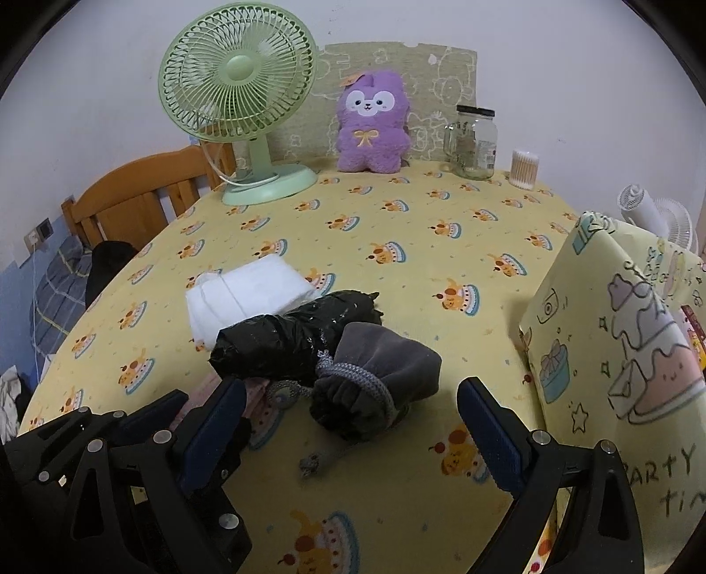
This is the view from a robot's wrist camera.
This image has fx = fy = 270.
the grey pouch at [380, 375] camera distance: 11.1 centimeters
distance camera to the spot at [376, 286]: 21.2 centimeters
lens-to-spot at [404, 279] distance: 21.7 centimeters
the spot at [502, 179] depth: 44.2 centimeters
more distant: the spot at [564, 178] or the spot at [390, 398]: the spot at [564, 178]
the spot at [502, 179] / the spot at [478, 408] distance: 52.2 centimeters
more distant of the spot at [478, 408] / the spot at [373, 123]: the spot at [373, 123]
